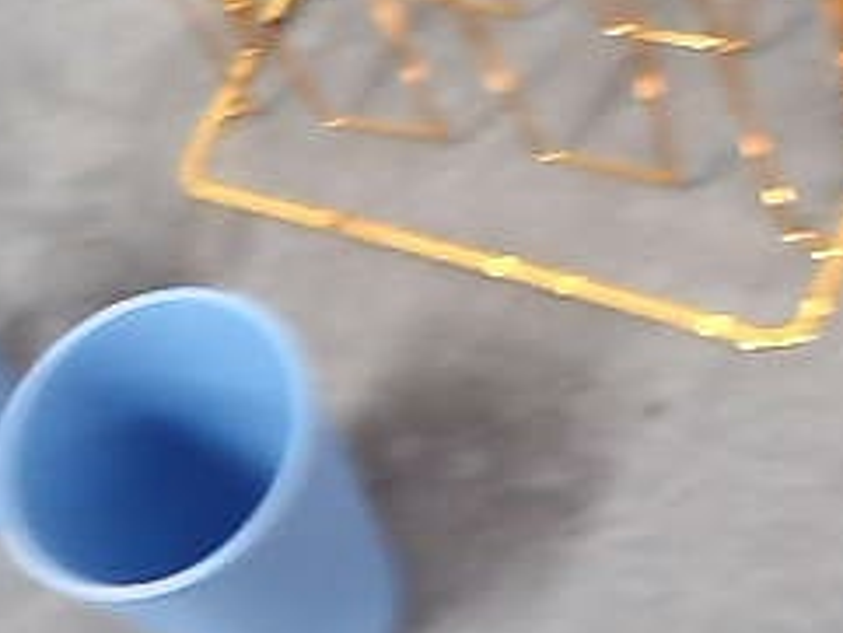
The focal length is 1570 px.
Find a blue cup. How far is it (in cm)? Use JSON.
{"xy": [176, 480], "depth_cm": 44.0}
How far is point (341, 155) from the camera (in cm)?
53.1
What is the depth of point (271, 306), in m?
0.515
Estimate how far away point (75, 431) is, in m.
0.404
